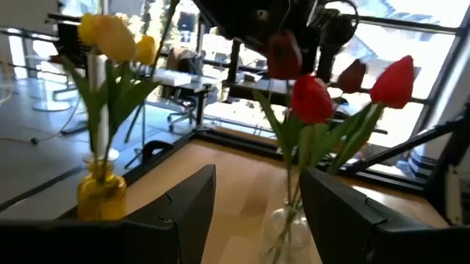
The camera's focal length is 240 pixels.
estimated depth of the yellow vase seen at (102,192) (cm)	33.8
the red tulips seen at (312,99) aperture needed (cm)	3.2
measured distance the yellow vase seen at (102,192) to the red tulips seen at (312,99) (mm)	316
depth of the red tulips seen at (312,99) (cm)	18.1
